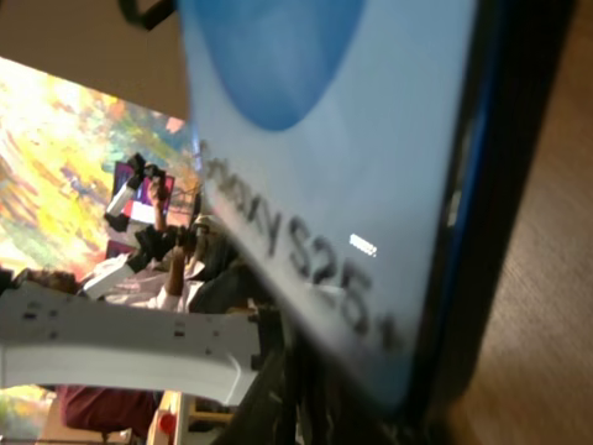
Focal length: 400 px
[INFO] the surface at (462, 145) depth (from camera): 3.0 centimeters
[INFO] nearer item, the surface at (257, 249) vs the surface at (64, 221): The surface at (257, 249)
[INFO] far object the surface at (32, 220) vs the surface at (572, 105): The surface at (32, 220)
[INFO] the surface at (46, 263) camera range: 267.0 centimeters
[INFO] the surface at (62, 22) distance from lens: 64.0 centimeters
